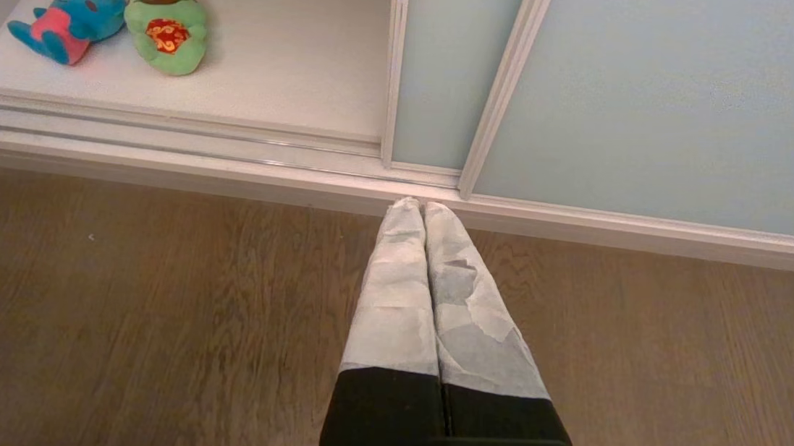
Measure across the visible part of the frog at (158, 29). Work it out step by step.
Real span ≈ 13.2 cm
Edges: (129, 30), (206, 29)
Apparent span = √((206 − 129)² + (30 − 29)²) = 77 px
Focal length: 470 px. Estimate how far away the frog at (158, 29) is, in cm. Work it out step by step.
Distance = focal length × real span / apparent span = 470 × 13.2 / 77 = 80.6 cm
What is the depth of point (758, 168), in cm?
61.5
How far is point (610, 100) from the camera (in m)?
0.54
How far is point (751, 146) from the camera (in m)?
0.58
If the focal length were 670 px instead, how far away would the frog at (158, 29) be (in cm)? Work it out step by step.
Distance = focal length × real span / apparent span = 670 × 13.2 / 77 = 114.9 cm
